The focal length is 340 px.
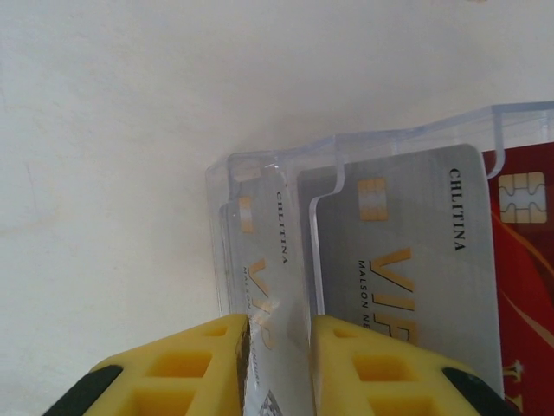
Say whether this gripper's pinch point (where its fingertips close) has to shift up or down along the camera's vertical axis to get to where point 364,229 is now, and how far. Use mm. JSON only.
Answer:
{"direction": "up", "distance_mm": 28}

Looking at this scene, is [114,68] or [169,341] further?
[114,68]

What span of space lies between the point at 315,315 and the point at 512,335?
0.04 meters

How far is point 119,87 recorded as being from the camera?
0.391ft

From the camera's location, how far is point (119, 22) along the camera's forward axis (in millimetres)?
119

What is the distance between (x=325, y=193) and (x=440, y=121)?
0.09 meters

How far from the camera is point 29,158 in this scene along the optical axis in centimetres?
11.3

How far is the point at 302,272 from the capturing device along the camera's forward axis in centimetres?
8.7

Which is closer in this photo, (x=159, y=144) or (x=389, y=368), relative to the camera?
(x=389, y=368)

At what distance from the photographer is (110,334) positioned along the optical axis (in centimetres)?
12.0

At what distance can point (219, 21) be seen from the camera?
126mm

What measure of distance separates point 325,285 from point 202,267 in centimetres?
5.2

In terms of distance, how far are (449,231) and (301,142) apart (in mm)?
75

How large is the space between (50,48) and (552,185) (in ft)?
0.48

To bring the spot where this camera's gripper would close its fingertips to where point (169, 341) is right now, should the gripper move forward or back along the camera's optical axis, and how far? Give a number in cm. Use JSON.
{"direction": "back", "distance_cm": 2.0}

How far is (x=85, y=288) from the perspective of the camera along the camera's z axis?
4.64 inches

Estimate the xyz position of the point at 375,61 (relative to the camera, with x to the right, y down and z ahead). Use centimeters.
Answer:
(4.2, -6.1, 14.1)

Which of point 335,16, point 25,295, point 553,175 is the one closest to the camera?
point 553,175

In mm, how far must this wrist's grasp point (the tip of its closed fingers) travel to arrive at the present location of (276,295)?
9

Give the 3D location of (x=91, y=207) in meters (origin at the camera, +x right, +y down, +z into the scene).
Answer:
(-0.064, 0.000, 0.118)

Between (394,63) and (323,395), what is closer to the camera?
(323,395)

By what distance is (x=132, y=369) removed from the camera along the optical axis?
0.205 ft

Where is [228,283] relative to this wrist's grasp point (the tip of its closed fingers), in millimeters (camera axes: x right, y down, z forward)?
(-19, -6, 31)

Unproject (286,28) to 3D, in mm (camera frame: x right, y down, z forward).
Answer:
(4, -70, 132)

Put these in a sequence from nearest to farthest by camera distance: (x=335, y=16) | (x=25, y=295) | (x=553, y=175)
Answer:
(x=553, y=175) < (x=25, y=295) < (x=335, y=16)

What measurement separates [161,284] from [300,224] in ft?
0.21

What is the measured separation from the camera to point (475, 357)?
0.223 ft
